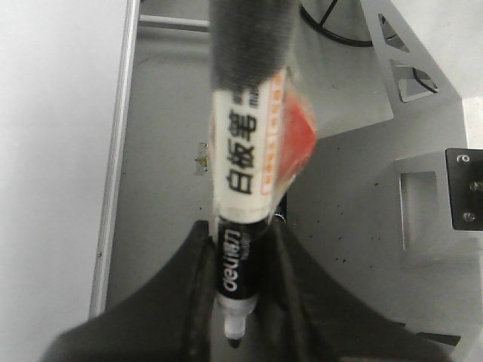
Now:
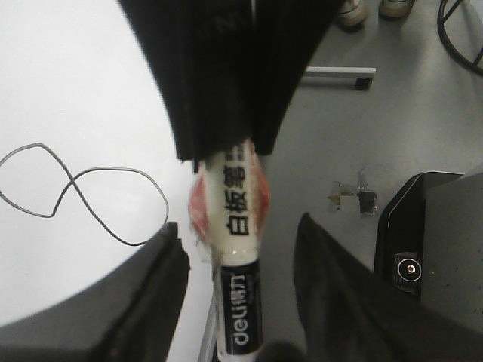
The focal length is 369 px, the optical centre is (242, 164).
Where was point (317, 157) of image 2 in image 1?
[181, 118]
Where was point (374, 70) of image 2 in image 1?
hidden
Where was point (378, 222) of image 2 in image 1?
hidden
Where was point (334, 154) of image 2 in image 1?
[198, 114]
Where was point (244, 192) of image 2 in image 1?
moved
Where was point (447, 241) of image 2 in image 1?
[309, 197]
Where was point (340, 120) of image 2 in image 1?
[202, 77]
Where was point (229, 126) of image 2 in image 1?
moved
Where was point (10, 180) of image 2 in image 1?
out of view
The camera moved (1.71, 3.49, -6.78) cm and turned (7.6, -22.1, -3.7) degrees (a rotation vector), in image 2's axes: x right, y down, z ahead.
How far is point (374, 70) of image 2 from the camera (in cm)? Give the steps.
Match in image 1: hidden, so can't triangulate
Estimated depth ≈ 117.7 cm
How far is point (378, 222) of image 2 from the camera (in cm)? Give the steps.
Match in image 1: hidden, so can't triangulate
Estimated depth ≈ 104.9 cm
